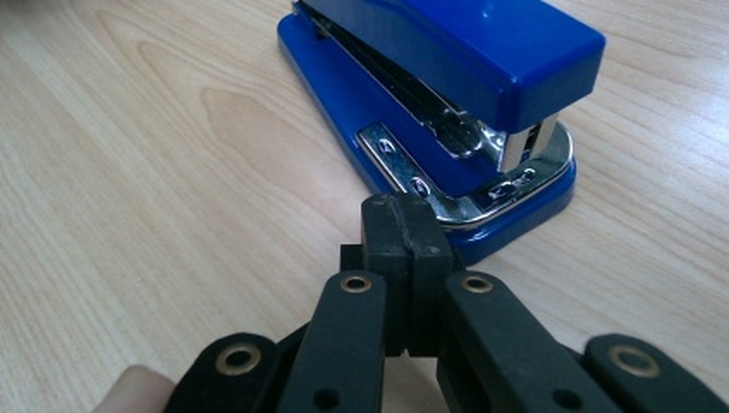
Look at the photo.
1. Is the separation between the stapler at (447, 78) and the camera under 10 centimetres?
Yep.
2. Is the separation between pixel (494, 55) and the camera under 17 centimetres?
Yep.
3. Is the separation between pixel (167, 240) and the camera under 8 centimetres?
Nope.
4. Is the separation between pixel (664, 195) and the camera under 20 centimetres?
Yep.
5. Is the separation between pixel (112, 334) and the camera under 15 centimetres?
Yep.
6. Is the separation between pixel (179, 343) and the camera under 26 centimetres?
Yep.
